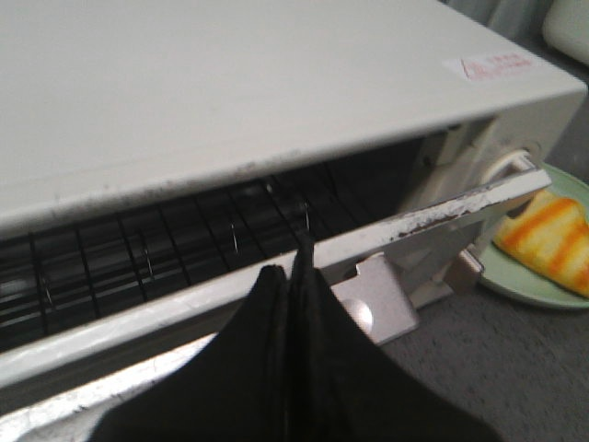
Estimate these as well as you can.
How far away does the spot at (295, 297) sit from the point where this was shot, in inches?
4.5 in.
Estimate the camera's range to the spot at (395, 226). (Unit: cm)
19.2 cm.
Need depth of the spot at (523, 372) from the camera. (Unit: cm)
31.8 cm.
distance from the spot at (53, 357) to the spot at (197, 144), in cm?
7.8 cm.
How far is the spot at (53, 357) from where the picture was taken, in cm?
13.7 cm.
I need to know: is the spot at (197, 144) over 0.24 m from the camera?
No.
